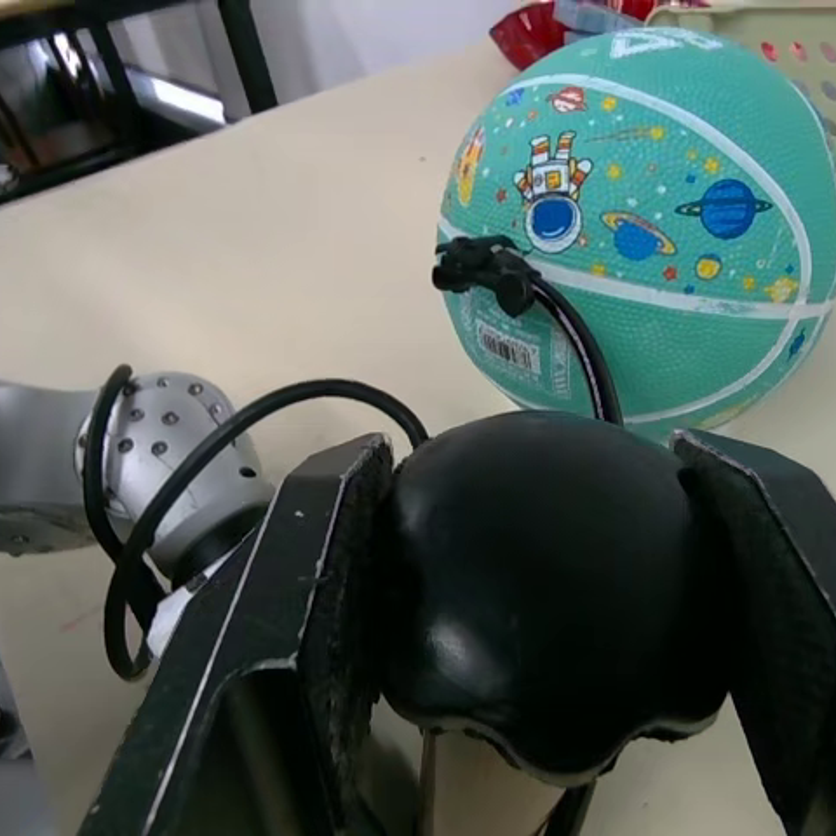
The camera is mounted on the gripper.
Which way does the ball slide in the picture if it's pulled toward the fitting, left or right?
Left.
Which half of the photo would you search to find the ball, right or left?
Right.
